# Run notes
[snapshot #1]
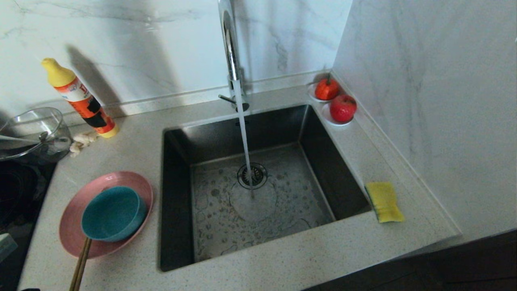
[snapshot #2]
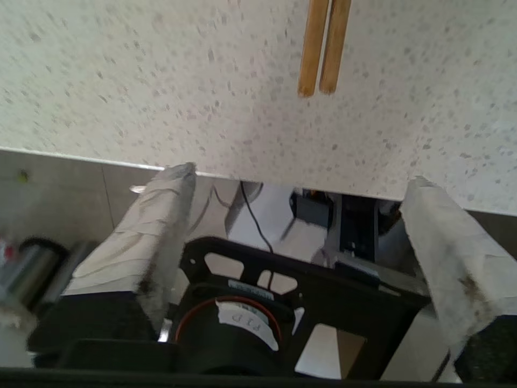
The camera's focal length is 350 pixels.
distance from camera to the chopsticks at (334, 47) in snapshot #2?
141mm

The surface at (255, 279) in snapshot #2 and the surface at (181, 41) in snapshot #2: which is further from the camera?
the surface at (255, 279) in snapshot #2

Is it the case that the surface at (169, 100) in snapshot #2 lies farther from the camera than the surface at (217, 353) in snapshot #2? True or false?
false

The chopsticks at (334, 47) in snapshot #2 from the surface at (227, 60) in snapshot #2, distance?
71mm

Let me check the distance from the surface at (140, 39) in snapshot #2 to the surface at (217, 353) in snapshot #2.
202mm

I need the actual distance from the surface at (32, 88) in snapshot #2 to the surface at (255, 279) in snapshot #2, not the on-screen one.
221mm

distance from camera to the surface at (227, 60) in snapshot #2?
191mm

